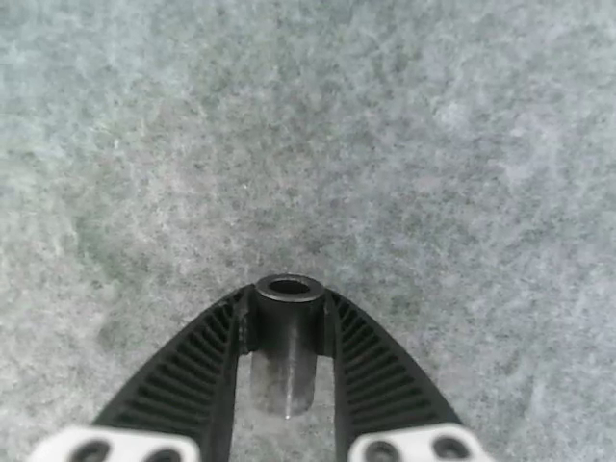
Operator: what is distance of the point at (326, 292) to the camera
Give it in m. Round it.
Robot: 0.12
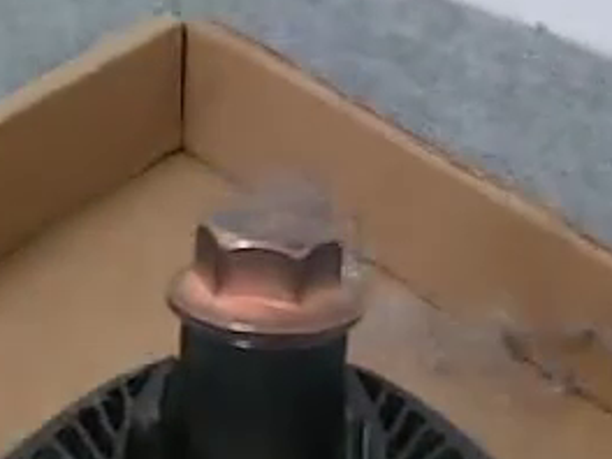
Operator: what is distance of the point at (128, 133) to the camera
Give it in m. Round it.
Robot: 0.29
